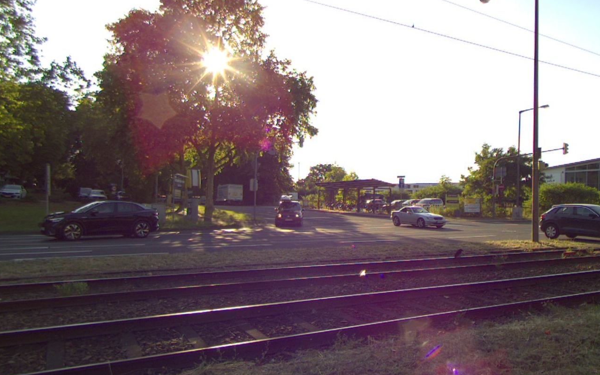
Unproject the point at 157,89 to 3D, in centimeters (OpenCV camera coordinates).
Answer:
(-919, -611, 3048)

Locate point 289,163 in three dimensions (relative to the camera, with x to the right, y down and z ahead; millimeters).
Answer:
(-1692, -3915, 79625)

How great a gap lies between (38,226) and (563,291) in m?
23.6

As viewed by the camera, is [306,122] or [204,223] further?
[306,122]

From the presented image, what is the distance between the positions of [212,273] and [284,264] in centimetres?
161

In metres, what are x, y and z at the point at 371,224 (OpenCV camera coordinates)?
(4.42, 2.17, 28.20)

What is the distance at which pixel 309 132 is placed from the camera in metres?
47.0

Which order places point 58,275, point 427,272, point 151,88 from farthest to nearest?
point 151,88
point 427,272
point 58,275

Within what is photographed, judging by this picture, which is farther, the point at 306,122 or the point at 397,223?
the point at 306,122

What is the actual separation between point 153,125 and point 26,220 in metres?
8.72

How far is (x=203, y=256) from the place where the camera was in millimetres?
10920

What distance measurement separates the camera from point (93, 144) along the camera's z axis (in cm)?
4974

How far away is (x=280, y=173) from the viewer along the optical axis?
78661 millimetres

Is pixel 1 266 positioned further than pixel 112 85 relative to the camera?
No

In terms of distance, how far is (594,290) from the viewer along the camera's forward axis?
7.47 m

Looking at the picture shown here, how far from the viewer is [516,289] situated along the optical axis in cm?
818

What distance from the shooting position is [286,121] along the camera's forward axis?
45.2 metres

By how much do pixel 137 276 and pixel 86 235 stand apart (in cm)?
1143

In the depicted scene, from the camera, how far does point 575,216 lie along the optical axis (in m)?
19.5

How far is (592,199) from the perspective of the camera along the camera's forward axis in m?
51.8

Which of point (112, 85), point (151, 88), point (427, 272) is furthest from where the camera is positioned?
point (112, 85)

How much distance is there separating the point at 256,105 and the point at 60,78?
46.5 feet

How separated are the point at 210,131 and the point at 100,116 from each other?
1124cm
